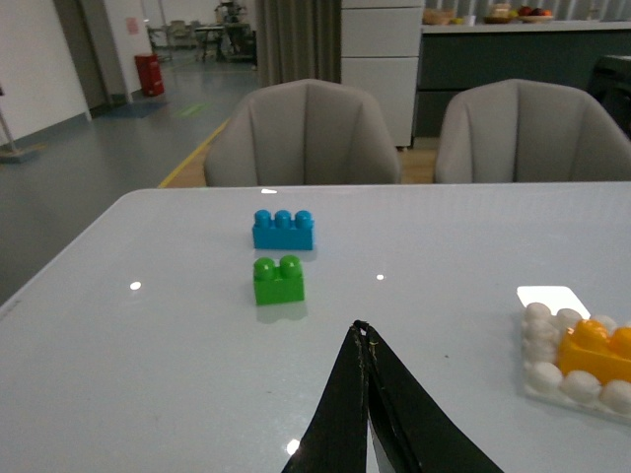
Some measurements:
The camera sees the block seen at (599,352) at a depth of 14 inches.
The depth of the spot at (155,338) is 19 inches.
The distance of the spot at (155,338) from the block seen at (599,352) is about 19 inches.
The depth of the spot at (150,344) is 18 inches.
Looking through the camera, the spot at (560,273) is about 22 inches away.
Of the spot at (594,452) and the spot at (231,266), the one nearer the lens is the spot at (594,452).
